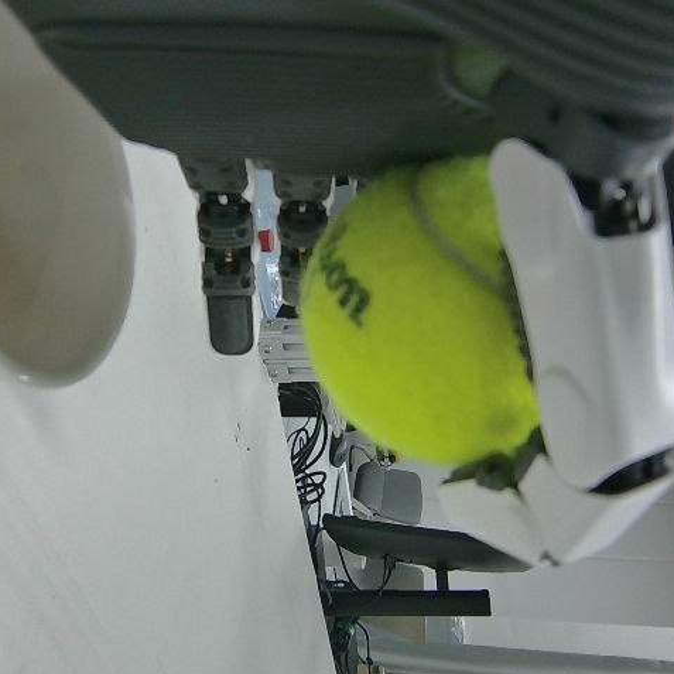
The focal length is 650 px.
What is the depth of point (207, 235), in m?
0.180
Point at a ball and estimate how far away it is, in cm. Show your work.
Position in the image: (411, 338)
Edges: (382, 179), (440, 462)
Apparent size = √((440 - 382)² + (462 - 179)²) = 289 px
Physical size ≈ 4.9 cm
Distance = focal length × physical size / apparent size = 650 × 4.9 / 289 = 11.0 cm
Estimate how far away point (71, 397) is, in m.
0.330
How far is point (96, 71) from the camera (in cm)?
8.5
